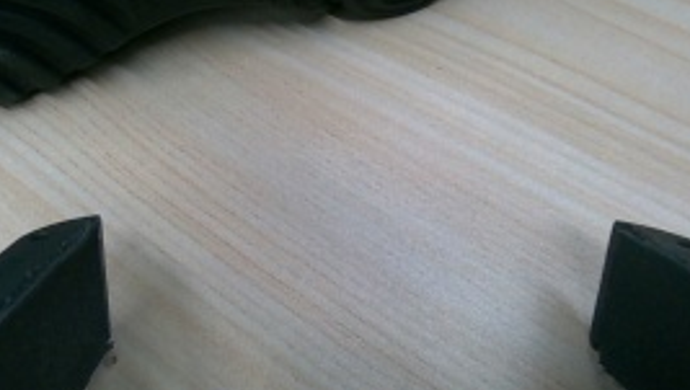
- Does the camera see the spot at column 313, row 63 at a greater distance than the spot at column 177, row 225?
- Yes.
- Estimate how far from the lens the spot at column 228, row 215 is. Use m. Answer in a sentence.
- The spot at column 228, row 215 sits about 0.111 metres away.
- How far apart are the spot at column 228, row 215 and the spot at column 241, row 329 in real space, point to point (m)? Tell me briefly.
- Best guess: 0.023 metres.
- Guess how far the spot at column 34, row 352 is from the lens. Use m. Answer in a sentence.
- The depth is 0.060 metres.
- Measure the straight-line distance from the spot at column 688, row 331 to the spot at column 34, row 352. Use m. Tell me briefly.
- Around 0.078 metres.
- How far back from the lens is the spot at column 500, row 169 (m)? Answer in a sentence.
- I'd estimate 0.120 metres.
